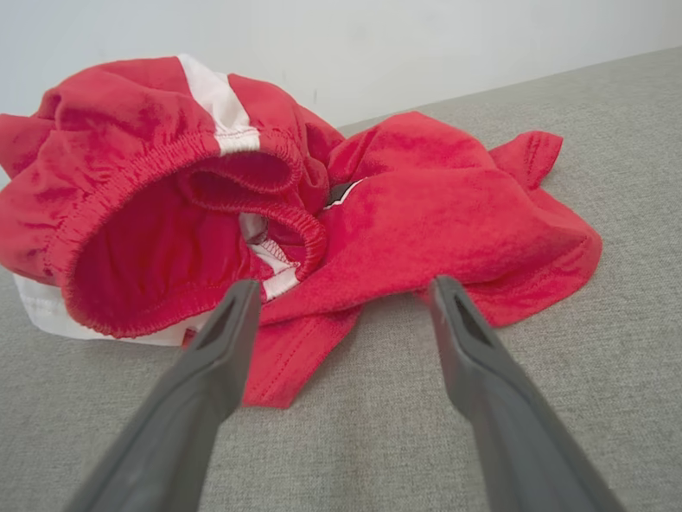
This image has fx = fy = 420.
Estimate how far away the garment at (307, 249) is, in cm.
18.9
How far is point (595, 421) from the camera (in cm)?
15.4
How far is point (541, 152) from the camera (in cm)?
24.8
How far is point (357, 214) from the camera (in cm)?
22.1
